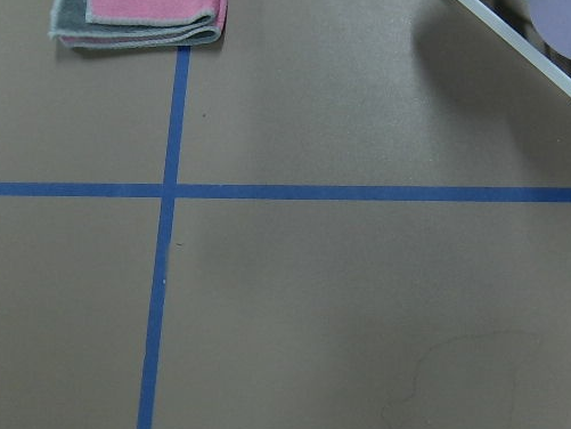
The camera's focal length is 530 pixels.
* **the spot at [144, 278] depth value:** 0.368 meters
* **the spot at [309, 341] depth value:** 0.342 meters
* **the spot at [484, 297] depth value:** 0.331 meters
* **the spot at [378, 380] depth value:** 0.330 meters
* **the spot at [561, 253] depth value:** 0.329 meters
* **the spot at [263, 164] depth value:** 0.374 meters
